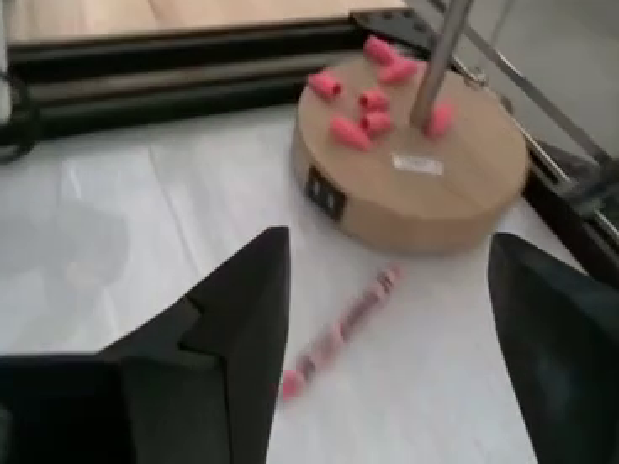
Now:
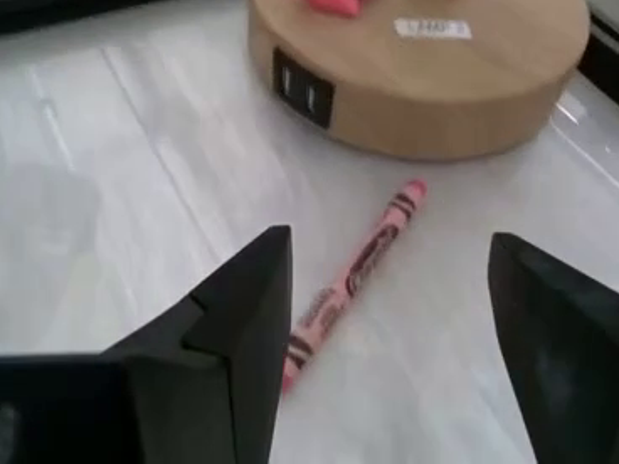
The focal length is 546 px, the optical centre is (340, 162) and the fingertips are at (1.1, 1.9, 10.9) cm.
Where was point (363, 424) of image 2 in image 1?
[346, 445]
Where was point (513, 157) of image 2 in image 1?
[464, 258]
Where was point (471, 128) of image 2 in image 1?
[435, 236]
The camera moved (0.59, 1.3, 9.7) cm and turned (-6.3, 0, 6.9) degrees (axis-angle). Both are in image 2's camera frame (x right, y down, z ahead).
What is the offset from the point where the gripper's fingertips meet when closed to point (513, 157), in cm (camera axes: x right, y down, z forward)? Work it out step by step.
Same point in image 1: (464, 258)
Lens distortion: small
Without the rotation = (464, 258) rotated by (6.3, 0, -6.9) degrees = (469, 182)
Disparity in x = 469 − 513 = -44 px
Pixels from centre = 469 − 340 = 129 px
Depth = (focal length × move right − pixels from centre × move ahead) ÷ disparity = (546 × 0.59 − 129 × 9.7) ÷ (-44) = (322.14 − 1251.3) ÷ (-44) = -929.16 ÷ (-44) = 21.1 cm
Right of the camera = (x − centre x) × depth ÷ focal length = (513 − 340) × 21.1 ÷ 546 = 6.7 cm
Down from the camera = (y − centre y) × depth ÷ focal length = (157 − 162) × 21.1 ÷ 546 = -0.2 cm
Offset = (right, down, depth) − fingertips = (6.7, -0.2, 21.1) − (1.1, 1.9, 10.9) = (5.6, -2.1, 10.2) cm
Between the fingers? no
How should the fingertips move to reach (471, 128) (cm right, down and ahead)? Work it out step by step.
Same point in image 1: (435, 236)
Lens distortion: small
Without the rotation = (435, 236) rotated by (6.3, 0, -6.9) degrees = (439, 164)
Disparity in y = 164 − 128 = 36 px
Pixels from centre = 164 − 162 = 2 px
Depth = (focal length × move down − pixels from centre × move ahead) ÷ disparity = (546 × 1.3 − 2 × 9.7) ÷ 36 = (709.8 − 19.4) ÷ 36 = 690.4 ÷ 36 = 19.2 cm
Right of the camera = (x − centre x) × depth ÷ focal length = (471 − 340) × 19.2 ÷ 546 = 4.6 cm
Down from the camera = (y − centre y) × depth ÷ focal length = (128 − 162) × 19.2 ÷ 546 = -1.2 cm
Offset = (right, down, depth) − fingertips = (4.6, -1.2, 19.2) − (1.1, 1.9, 10.9) = (3.5, -3.1, 8.3) cm
Between the fingers? no
